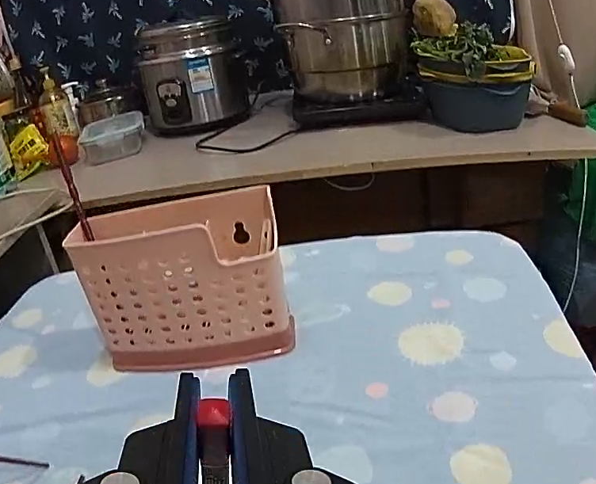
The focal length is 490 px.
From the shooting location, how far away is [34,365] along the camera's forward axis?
0.48m

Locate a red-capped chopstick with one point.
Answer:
[213,449]

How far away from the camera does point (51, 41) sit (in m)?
1.24

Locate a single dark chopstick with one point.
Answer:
[72,192]

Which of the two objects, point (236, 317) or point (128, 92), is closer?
point (236, 317)

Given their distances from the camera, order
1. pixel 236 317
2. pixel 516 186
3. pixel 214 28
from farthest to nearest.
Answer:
pixel 214 28, pixel 516 186, pixel 236 317

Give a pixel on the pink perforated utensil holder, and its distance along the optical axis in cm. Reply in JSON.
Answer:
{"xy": [185, 291], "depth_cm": 41.5}

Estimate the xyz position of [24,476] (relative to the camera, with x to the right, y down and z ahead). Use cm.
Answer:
(-22.7, 20.1, 33.6)

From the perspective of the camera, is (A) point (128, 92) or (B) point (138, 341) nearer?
(B) point (138, 341)

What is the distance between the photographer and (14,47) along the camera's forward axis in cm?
124.1

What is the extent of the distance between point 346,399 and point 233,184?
49.7 centimetres

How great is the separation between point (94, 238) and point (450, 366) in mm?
352

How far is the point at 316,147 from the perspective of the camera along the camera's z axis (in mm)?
891

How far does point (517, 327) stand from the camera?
0.43m

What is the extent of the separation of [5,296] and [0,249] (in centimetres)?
19.9

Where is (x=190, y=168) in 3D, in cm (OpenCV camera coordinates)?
(-19.6, -13.7, 88.6)

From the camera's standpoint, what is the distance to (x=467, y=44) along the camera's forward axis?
783 millimetres

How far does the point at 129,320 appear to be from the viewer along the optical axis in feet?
1.41

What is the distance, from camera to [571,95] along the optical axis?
2.985 ft

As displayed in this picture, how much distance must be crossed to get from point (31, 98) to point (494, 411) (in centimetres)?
129.7
